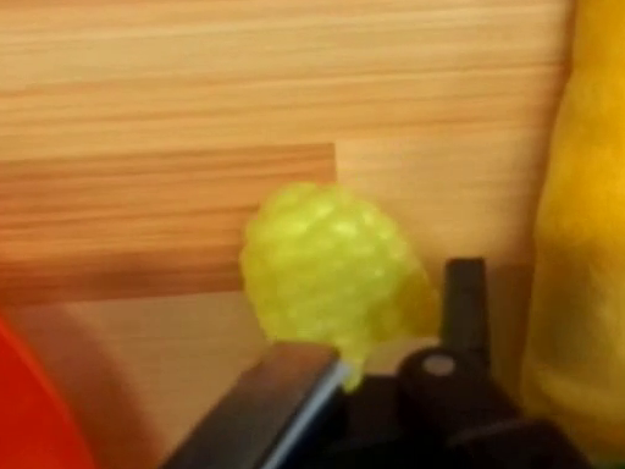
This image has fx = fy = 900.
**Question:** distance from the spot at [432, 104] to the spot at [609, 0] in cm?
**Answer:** approx. 4.4 cm

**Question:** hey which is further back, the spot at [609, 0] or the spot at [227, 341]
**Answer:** the spot at [227, 341]

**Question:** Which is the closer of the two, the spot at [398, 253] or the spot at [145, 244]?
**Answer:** the spot at [398, 253]

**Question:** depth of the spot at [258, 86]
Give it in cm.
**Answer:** approx. 19.5 cm

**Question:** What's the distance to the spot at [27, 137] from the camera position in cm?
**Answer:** approx. 20.4 cm

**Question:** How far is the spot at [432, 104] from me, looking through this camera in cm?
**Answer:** approx. 18.9 cm

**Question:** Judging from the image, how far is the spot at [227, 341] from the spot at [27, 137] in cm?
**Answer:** approx. 6.0 cm

